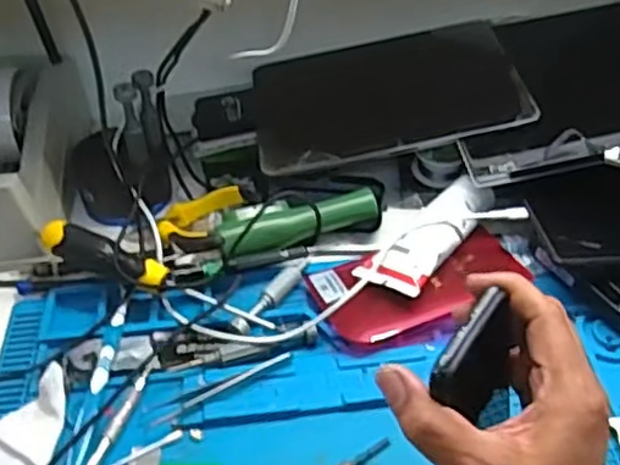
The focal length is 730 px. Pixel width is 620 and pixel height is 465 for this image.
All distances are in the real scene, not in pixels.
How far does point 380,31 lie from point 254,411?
0.425 meters

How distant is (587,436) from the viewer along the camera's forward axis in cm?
34.9

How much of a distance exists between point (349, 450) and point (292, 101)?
0.352 meters

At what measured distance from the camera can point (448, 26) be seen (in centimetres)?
74.4

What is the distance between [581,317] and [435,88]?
0.254 meters

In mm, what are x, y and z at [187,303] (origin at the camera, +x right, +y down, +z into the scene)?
(-94, 54, 579)

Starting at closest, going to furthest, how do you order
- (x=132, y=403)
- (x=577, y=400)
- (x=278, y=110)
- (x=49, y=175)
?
(x=577, y=400) < (x=132, y=403) < (x=49, y=175) < (x=278, y=110)

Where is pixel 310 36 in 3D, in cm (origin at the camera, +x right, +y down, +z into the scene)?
(0.1, -20.6, 75.7)

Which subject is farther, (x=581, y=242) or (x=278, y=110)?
(x=278, y=110)

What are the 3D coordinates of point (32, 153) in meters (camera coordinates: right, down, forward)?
(-0.233, -0.068, 0.633)

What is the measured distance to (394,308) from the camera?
560 millimetres

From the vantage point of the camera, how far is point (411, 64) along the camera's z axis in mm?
717

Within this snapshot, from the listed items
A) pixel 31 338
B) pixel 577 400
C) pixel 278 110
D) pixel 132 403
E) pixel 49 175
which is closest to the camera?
pixel 577 400

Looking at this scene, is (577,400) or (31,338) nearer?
(577,400)

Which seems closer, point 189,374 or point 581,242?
point 189,374

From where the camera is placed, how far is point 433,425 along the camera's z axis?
0.347 m

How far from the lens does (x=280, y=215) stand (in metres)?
0.608

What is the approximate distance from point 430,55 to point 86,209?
1.178 feet

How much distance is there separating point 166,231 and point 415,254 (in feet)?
0.684

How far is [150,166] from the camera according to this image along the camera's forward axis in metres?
0.639

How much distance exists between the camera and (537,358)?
0.368 m

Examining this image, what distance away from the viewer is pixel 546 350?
0.365m

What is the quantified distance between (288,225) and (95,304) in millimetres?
161
